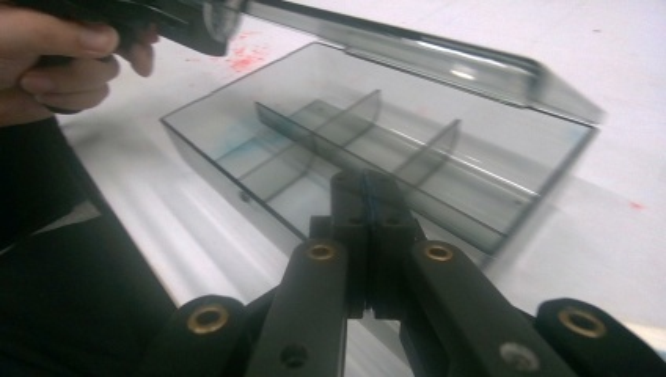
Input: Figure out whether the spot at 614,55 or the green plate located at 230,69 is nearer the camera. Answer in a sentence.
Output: I'd need a view that shows the green plate, and this one doesn't.
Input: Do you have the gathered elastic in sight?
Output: No
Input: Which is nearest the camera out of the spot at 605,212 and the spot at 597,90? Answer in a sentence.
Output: The nearer to the camera, of the spot at 605,212 and the spot at 597,90, is the spot at 605,212.
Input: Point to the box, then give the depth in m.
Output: 346,134, 0.22 m
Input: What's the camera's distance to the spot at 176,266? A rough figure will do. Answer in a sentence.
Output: The camera sees the spot at 176,266 at a depth of 0.17 m.
